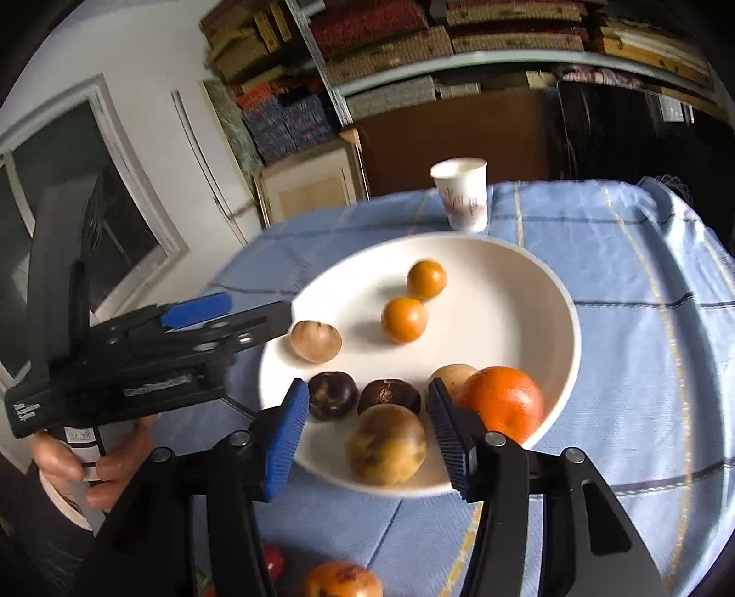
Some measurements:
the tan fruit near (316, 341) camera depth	23 cm.
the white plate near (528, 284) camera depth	22 cm.
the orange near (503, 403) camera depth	12 cm.
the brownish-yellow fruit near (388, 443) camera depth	13 cm.
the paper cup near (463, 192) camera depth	31 cm.
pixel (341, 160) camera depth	113 cm.
